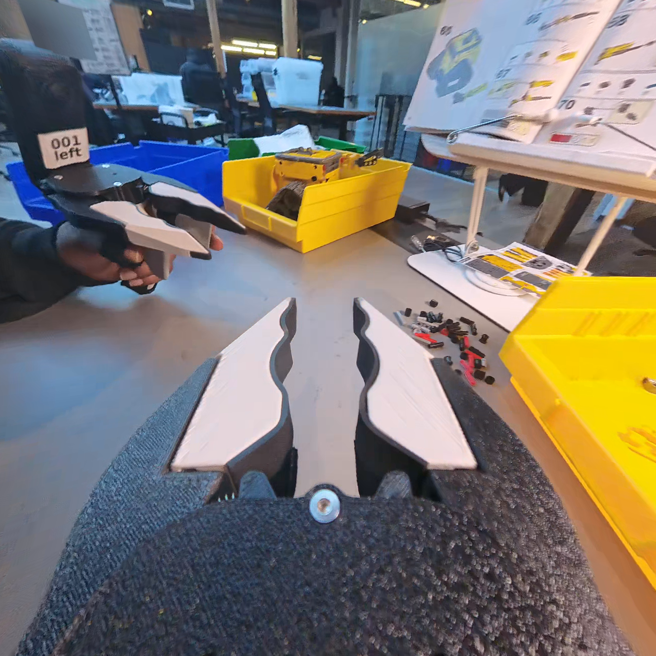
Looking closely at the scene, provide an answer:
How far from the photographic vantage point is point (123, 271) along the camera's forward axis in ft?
0.92

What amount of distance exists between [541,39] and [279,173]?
0.36 metres

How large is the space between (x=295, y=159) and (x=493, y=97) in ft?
0.92

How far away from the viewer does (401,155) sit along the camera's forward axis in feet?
16.15

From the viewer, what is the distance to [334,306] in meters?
0.34

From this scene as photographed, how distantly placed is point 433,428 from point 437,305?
0.990 ft

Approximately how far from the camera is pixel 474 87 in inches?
12.14

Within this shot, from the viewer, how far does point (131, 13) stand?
475.1 cm

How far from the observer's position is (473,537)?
4.7 centimetres

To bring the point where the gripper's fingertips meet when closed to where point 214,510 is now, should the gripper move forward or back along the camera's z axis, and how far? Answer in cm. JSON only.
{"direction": "back", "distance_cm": 10.2}

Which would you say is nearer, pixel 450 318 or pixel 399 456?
pixel 399 456

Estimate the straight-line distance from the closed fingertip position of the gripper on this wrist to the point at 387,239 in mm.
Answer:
398

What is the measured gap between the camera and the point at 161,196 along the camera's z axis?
0.25 metres

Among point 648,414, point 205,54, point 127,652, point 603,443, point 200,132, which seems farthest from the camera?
point 205,54

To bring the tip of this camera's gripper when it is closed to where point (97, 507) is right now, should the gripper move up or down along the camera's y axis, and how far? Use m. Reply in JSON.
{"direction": "down", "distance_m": 0.050}

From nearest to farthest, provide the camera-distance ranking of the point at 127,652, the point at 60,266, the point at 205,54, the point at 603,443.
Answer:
the point at 127,652 < the point at 603,443 < the point at 60,266 < the point at 205,54

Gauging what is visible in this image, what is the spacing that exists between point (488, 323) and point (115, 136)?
360.2 cm

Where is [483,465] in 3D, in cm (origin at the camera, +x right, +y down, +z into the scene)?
(3.5, 3.1, 6.3)

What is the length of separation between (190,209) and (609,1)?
401mm

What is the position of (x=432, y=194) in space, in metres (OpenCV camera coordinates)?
(1.281, -1.628, 3.367)

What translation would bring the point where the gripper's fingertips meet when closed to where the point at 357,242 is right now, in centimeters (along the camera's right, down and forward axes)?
(5.3, -13.9, 33.9)

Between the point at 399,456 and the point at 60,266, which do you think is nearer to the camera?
the point at 399,456

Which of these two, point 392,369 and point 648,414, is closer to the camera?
point 392,369

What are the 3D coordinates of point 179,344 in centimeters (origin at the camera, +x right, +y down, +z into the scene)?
(-15.1, 1.6, 27.9)

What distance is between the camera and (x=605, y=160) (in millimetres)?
225

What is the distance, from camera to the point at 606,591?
14.7 centimetres

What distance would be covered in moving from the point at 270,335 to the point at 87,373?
0.24 meters
